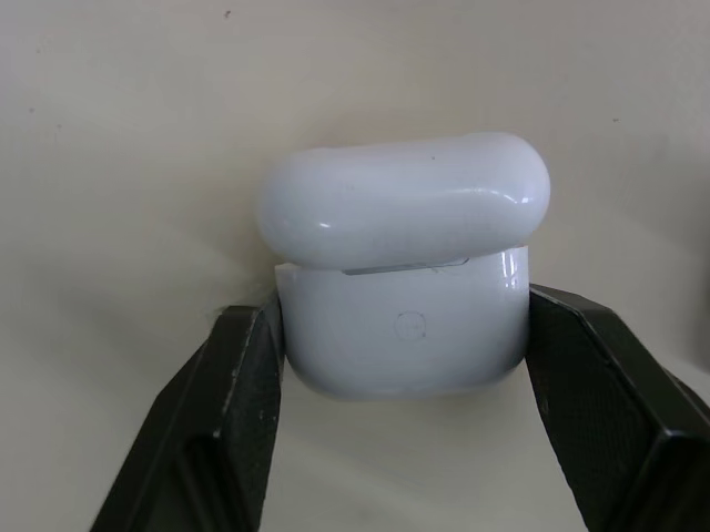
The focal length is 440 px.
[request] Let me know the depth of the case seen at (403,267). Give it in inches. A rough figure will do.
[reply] About 3 in
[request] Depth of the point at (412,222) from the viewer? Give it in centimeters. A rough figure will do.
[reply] About 7 cm
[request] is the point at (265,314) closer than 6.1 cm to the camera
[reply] No
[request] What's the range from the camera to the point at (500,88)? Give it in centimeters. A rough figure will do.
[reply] About 10 cm
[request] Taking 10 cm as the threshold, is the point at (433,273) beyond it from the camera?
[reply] No
